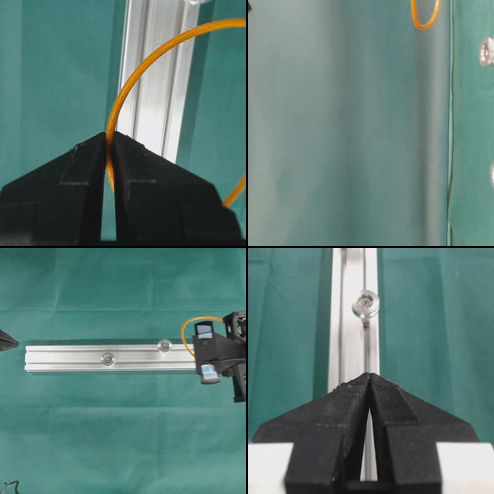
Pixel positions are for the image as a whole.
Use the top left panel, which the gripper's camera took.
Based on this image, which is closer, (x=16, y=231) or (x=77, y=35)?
(x=16, y=231)

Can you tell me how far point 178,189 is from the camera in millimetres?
82

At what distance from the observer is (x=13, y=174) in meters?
0.344

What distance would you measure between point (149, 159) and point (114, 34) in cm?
21.9

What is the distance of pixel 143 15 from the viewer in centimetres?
27.4

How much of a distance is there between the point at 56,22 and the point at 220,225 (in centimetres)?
26.2

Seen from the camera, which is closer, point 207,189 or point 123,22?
point 207,189

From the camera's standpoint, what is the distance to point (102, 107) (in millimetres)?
328

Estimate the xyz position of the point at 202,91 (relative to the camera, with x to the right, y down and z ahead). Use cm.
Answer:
(7.9, -3.1, 33.5)

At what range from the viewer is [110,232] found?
384 millimetres

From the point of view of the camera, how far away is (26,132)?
0.329 m

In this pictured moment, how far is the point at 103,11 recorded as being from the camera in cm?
29.4

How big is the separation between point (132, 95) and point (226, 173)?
15.3cm

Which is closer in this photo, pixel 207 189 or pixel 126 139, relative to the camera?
pixel 207 189

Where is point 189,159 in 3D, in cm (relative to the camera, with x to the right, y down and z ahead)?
(7.2, 4.0, 36.2)

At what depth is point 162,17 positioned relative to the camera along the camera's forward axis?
276mm
